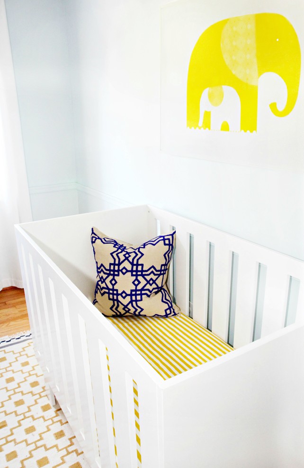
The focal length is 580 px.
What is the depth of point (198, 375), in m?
2.098
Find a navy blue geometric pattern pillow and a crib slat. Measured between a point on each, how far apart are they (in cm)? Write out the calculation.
Navy blue geometric pattern pillow: pixel (133, 276), depth ≈ 323.9 cm
Crib slat: pixel (221, 290), depth ≈ 310.7 cm
Offset in the image plane ≈ 48.3 cm
Depth offset = 323.9 − 310.7 = 13.2 cm
Distance = √(offset in the image plane² + depth offset²) = √(48.3² + 13.2²) = 50.1 cm
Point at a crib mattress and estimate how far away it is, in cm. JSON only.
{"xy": [171, 342], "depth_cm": 304.8}
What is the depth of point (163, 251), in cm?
327.1
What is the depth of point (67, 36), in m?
4.616
